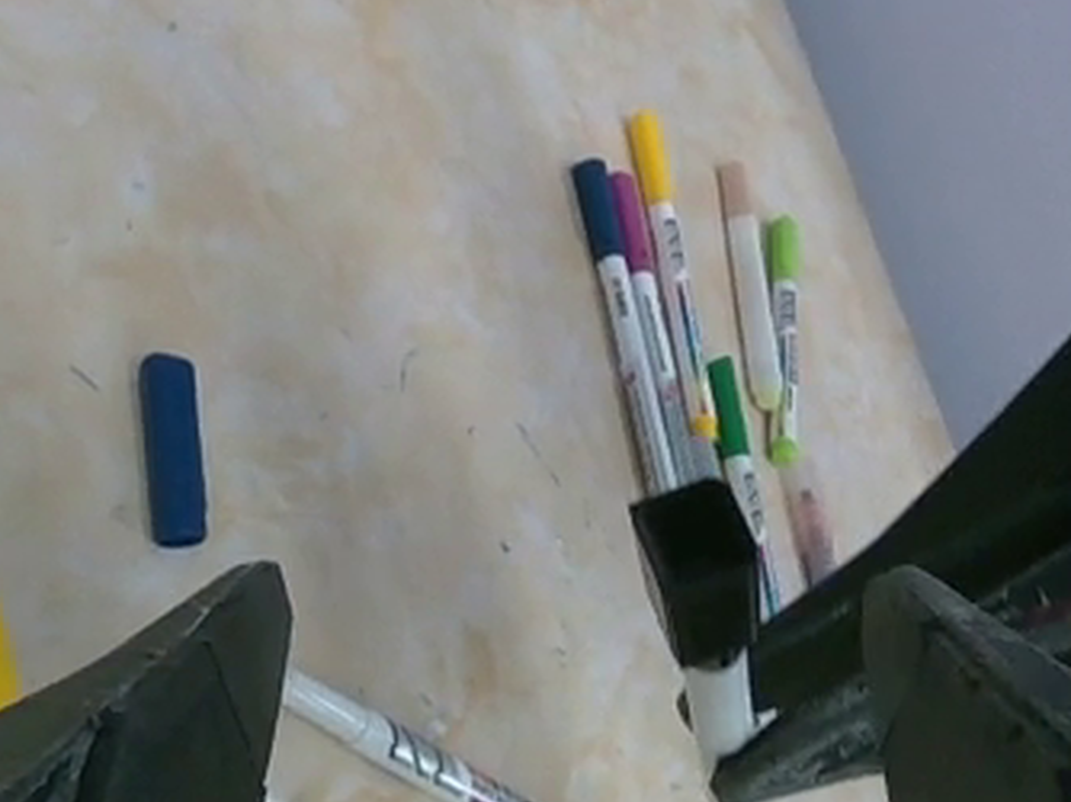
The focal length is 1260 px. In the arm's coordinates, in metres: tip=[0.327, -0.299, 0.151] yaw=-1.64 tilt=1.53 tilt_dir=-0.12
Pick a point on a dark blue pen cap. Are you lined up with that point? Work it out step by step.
Dark blue pen cap: at (594, 181)
Where the gripper would land if lowered straight down: (579, 599)
Error right in the picture ≈ 0.137 m
Error up in the picture ≈ 0.273 m
Picture right, in the arm's axes = (cos(yaw), sin(yaw)) = (cos(-1.64), sin(-1.64)) = (-0.069, -0.998)
Picture up, in the arm's axes = (-sin(yaw), cos(yaw)) = (0.998, -0.069)
Move = error right · picture right + error up · picture up = 0.137 · (-0.069, -0.998) + 0.273 · (0.998, -0.069) = (0.263, -0.156) m
Goal = tip + move = (0.327, -0.299) + (0.263, -0.156) = (0.590, -0.455) m
Length of the move = √(0.263² + (-0.156)²) = 0.306 m
Lined up (within 0.02 m)? 0.306 ≥ 0.02, so no
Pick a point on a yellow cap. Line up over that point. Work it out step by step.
Yellow cap: at (642, 129)
Where the gripper would land if lowered straight down: (579, 599)
Error right in the picture ≈ 0.166 m
Error up in the picture ≈ 0.327 m
Picture right, in the arm's axes = (cos(yaw), sin(yaw)) = (cos(-1.64), sin(-1.64)) = (-0.069, -0.998)
Picture up, in the arm's axes = (-sin(yaw), cos(yaw)) = (0.998, -0.069)
Move = error right · picture right + error up · picture up = 0.166 · (-0.069, -0.998) + 0.327 · (0.998, -0.069) = (0.315, -0.188) m
Goal = tip + move = (0.327, -0.299) + (0.315, -0.188) = (0.642, -0.487) m
Length of the move = √(0.315² + (-0.188)²) = 0.367 m
Lined up before the move (within 0.02 m)? 0.367 ≥ 0.02, so no
